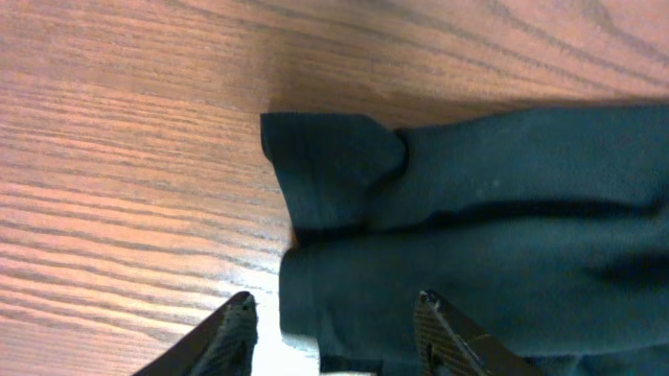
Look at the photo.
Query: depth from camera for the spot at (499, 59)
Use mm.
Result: 208
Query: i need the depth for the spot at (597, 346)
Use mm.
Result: 185
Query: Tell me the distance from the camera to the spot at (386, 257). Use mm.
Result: 197
